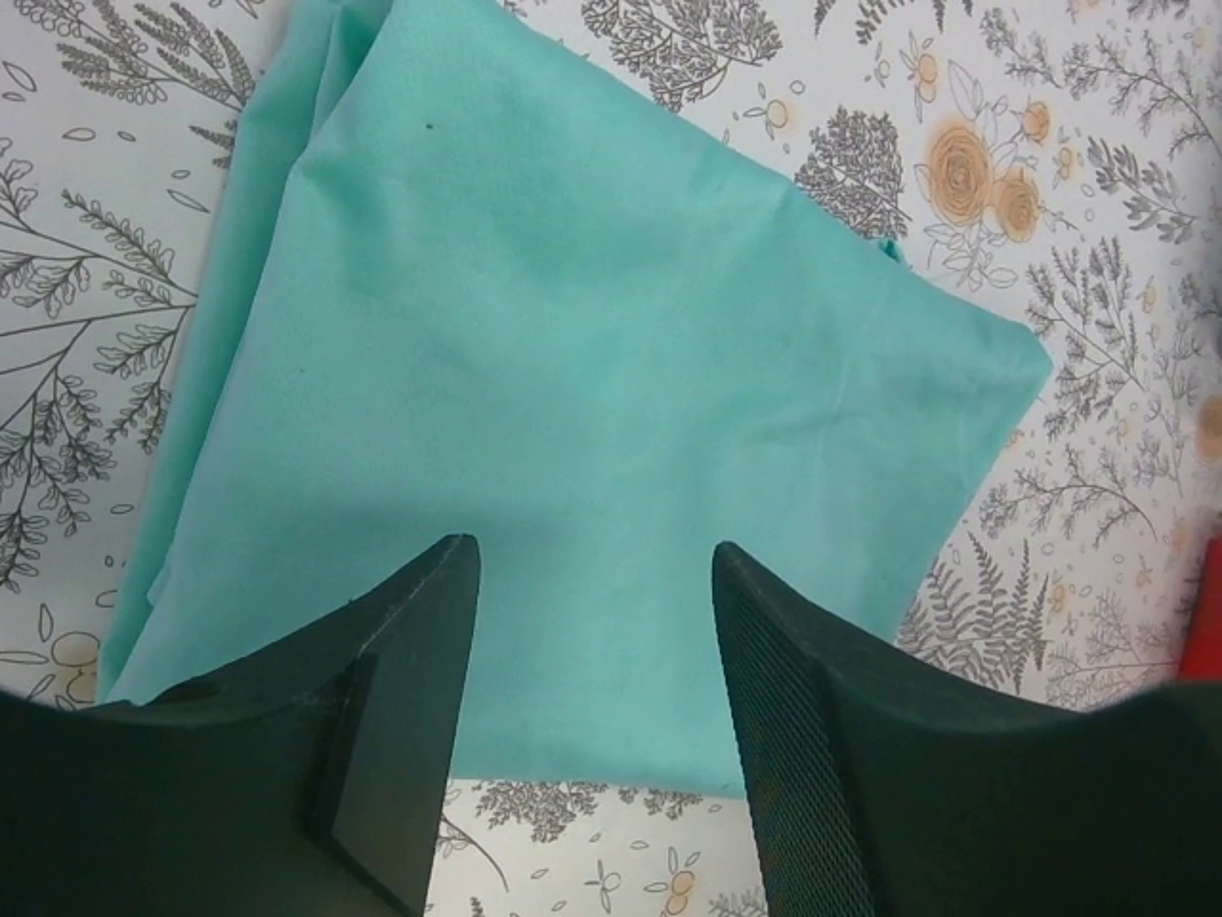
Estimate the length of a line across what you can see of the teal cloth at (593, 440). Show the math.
Physical size ~ 17.9 cm
Endpoints: (506, 776), (678, 120)
Apparent size = sqrt((678 - 506)**2 + (776 - 120)**2) = 678 px
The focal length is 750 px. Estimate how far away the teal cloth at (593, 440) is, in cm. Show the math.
Depth = focal length * physical size / apparent size = 750 * 17.9 / 678 = 19.8 cm
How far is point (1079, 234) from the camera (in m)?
0.35
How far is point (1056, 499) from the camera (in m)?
0.36
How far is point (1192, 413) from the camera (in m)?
0.41
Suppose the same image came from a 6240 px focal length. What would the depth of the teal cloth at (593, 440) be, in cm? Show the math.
Depth = focal length * physical size / apparent size = 6240 * 17.9 / 678 = 164.7 cm
